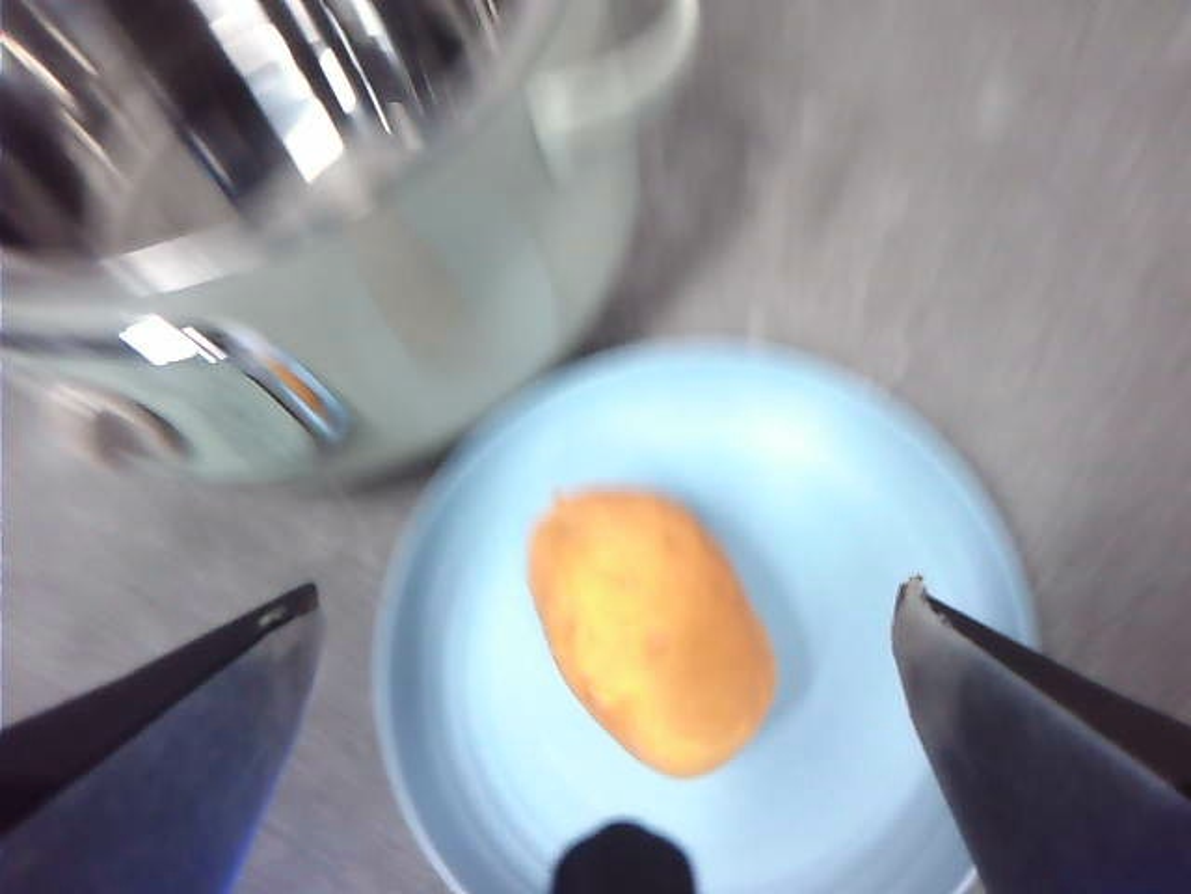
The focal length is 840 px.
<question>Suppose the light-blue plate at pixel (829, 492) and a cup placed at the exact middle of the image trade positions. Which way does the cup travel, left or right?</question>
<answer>right</answer>
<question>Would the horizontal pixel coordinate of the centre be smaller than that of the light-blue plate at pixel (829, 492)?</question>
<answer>yes</answer>
